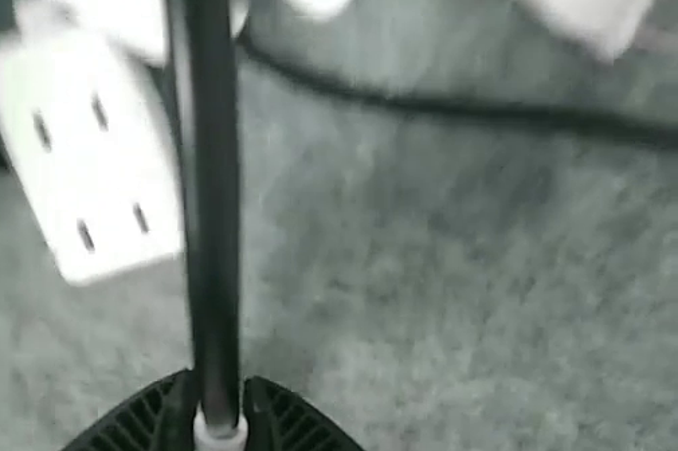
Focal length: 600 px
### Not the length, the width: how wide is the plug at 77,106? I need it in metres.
0.032 metres

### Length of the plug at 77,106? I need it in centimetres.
5.4 centimetres

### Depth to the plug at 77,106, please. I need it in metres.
0.117 metres

